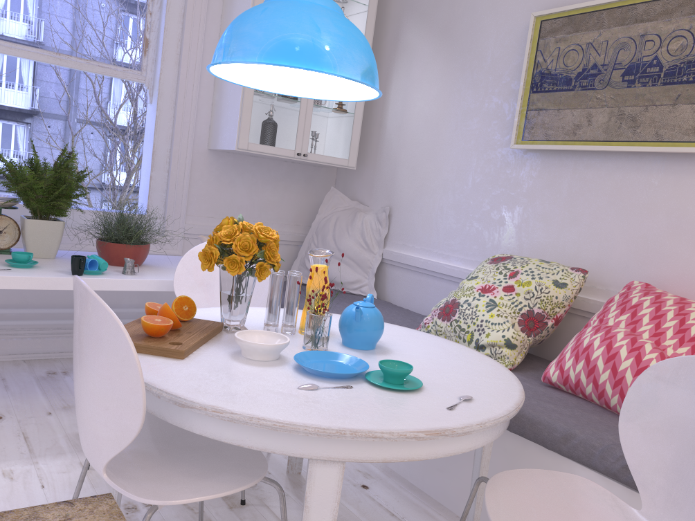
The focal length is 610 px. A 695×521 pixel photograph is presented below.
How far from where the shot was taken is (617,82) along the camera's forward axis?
250 centimetres

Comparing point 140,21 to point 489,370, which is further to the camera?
point 140,21

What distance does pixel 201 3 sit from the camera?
3505 mm

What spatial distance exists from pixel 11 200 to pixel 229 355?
1583 millimetres

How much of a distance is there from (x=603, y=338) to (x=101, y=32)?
2.99 m

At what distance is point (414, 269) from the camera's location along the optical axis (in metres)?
3.53

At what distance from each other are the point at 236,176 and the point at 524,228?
1.81m

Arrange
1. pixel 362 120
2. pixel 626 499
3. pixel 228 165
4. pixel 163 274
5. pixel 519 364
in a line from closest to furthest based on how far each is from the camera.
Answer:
pixel 626 499 → pixel 519 364 → pixel 163 274 → pixel 228 165 → pixel 362 120

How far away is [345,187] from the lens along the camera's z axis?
13.6ft

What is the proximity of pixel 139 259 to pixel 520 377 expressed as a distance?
68.7 inches

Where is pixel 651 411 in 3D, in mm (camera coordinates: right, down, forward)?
(718, 357, 1450)

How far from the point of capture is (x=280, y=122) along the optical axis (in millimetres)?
3483

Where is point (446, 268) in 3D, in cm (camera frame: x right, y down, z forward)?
(53, 4, 330)

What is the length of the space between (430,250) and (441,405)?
207 centimetres

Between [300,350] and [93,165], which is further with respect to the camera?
[93,165]

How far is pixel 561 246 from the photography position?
276cm

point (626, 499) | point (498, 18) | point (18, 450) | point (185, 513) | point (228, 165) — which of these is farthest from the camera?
point (228, 165)

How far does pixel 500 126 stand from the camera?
307cm

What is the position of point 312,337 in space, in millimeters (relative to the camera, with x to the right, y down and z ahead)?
(-99, 219, 1731)

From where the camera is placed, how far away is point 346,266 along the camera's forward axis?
3779mm

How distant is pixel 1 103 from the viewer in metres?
5.90

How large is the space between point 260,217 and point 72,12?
1.54 meters
